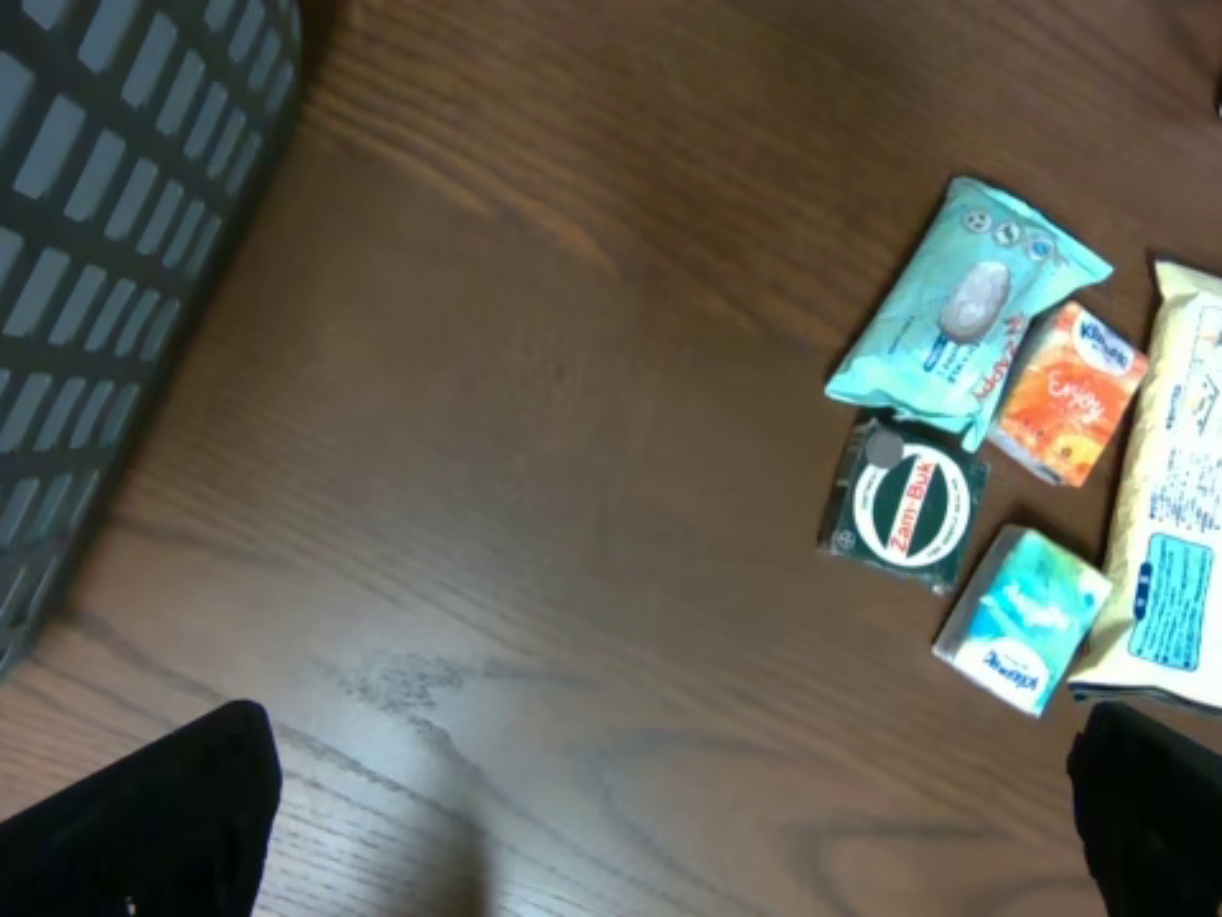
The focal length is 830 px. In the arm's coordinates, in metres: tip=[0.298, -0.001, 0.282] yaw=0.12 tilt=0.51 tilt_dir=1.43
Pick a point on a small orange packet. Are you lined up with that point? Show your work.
Small orange packet: at (1083, 370)
Where the gripper would land: (575, 553)
Error right in the image ≈ 0.231 m
Error up in the image ≈ 0.087 m
Image right, in the arm's axes = (cos(yaw), sin(yaw)) = (cos(0.12), sin(0.12)) = (0.993, 0.120)
Image up, in the arm's axes = (-sin(yaw), cos(yaw)) = (-0.120, 0.993)
Move = error right · image right + error up · image up = 0.231 · (0.993, 0.120) + 0.087 · (-0.120, 0.993) = (0.219, 0.114) m
Goal = tip + move = (0.298, -0.001) + (0.219, 0.114) = (0.517, 0.113) m
Length of the move = √(0.219² + 0.114²) = 0.247 m
Lined up (within 0.02 m)? 0.247 ≥ 0.02, so no
